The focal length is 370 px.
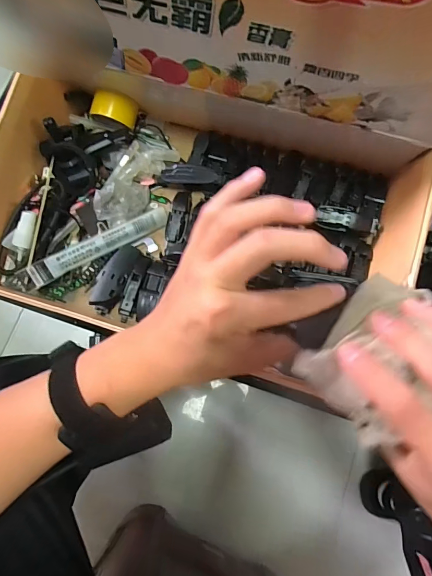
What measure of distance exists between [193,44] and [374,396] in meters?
0.305

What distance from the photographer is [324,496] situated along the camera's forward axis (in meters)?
0.745

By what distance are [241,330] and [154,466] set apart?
0.747 meters

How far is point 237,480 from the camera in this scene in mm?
781

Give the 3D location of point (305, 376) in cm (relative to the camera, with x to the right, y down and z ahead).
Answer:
(5.3, 5.2, 21.9)

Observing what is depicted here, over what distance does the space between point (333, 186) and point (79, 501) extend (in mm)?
827

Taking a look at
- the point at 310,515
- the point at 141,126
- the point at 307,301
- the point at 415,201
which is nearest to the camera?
the point at 307,301

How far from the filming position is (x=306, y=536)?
72.5cm

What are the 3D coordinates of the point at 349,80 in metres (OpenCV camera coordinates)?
(0.107, -0.166, 0.298)

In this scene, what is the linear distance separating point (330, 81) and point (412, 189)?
13.6 cm

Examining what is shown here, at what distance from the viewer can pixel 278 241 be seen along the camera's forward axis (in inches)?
7.57

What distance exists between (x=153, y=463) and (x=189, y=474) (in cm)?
8.6

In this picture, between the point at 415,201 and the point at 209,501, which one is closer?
the point at 415,201

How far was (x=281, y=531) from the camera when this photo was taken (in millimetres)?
732

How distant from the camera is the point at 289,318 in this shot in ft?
0.704

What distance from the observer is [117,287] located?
16.04 inches

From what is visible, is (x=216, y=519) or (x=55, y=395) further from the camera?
(x=216, y=519)

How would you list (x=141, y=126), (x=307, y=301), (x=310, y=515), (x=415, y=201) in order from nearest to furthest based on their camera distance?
(x=307, y=301) < (x=415, y=201) < (x=141, y=126) < (x=310, y=515)

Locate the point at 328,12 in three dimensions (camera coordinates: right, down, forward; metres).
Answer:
(0.076, -0.185, 0.250)

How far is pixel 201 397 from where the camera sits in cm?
85.2

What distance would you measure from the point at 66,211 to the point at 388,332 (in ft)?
1.191

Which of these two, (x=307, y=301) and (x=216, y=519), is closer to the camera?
(x=307, y=301)

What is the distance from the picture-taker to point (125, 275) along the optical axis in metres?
0.412
